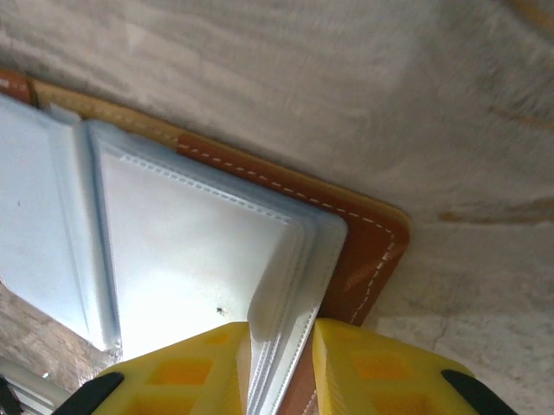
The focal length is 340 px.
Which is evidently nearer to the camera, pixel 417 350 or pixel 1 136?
pixel 417 350

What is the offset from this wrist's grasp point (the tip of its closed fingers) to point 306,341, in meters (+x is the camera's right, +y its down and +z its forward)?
(0.007, 0.002, 0.001)

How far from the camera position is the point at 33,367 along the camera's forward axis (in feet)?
0.737

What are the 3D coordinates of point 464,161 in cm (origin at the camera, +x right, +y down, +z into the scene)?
(3.5, -0.9, 6.2)

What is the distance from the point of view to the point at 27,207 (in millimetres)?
110

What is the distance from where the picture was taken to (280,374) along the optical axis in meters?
0.104

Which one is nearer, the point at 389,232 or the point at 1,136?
the point at 389,232

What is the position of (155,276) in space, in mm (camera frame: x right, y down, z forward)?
(-37, 21, 101)

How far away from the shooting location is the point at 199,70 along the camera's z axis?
7.4 centimetres

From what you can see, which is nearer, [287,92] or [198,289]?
[287,92]

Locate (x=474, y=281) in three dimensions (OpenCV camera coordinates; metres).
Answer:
(0.043, 0.016, 0.073)

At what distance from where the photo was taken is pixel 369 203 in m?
0.073

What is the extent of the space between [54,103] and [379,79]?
0.085 m

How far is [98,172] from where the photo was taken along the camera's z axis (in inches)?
3.59

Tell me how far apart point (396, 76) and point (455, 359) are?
0.235ft

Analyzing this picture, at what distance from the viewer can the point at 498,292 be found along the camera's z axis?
7.2 cm

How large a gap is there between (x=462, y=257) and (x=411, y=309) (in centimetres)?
2.0

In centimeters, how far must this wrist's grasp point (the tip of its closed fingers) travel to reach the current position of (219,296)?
2.1

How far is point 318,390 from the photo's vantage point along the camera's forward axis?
85 mm

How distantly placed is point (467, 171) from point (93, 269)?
0.110 meters

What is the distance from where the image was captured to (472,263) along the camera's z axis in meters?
0.072

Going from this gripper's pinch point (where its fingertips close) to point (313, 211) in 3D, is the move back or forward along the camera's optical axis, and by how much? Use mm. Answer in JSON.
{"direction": "back", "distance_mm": 17}

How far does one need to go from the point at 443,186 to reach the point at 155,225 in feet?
0.232

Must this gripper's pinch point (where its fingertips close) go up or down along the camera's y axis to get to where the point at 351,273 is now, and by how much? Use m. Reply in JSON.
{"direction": "up", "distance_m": 0.020}

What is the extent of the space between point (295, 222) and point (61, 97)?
72 millimetres
